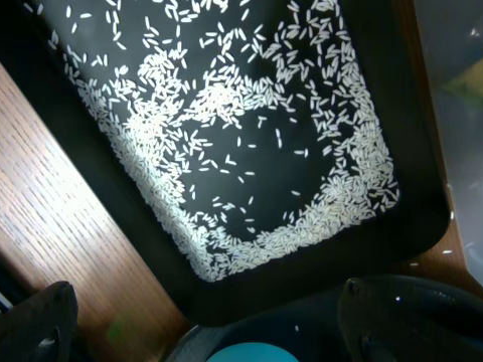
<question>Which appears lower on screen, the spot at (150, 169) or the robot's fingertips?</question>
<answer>the robot's fingertips</answer>
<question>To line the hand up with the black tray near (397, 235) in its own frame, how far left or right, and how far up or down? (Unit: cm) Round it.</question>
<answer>right by 13, down by 6</answer>
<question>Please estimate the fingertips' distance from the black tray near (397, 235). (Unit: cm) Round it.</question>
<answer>18</answer>
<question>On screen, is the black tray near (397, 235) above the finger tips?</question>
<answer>yes</answer>
